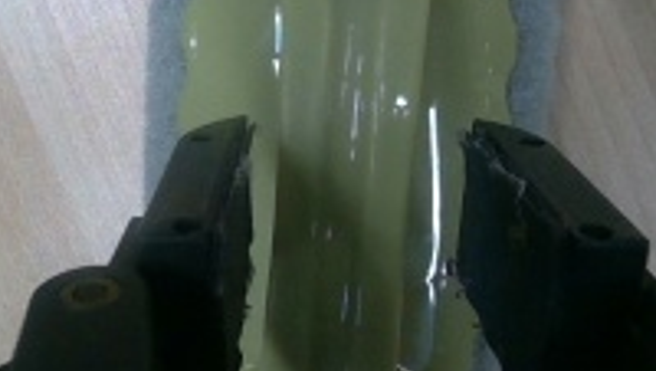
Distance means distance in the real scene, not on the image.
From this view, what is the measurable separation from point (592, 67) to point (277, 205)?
90mm

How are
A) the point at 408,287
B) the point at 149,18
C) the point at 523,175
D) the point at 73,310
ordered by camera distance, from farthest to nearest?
1. the point at 149,18
2. the point at 408,287
3. the point at 523,175
4. the point at 73,310

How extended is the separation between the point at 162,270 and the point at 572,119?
4.54 inches

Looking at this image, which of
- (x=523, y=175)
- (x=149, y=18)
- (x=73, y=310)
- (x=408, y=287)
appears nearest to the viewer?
(x=73, y=310)

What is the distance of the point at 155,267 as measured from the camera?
0.074 metres

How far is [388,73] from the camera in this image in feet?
0.313

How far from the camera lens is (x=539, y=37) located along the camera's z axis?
0.490 ft

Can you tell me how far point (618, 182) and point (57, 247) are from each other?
131 mm

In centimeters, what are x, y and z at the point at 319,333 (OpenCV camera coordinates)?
(-0.2, 2.6, 12.8)

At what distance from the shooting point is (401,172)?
0.099m

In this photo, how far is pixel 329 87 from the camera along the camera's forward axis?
9.6 cm

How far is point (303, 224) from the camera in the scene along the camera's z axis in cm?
10.8

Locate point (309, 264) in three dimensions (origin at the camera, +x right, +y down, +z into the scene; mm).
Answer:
(-3, 14, 125)

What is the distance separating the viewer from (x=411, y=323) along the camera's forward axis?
4.81 inches

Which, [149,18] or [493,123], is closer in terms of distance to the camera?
[493,123]

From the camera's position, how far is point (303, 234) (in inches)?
4.39

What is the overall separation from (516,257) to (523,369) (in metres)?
0.013

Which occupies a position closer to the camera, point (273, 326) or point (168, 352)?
point (168, 352)

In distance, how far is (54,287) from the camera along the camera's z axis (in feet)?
0.233

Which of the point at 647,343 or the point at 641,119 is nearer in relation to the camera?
the point at 647,343

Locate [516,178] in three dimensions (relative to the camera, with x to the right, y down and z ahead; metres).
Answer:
(0.023, -0.001, 0.089)

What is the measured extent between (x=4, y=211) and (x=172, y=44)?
2.28 inches

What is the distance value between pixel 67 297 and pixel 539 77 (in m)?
0.115
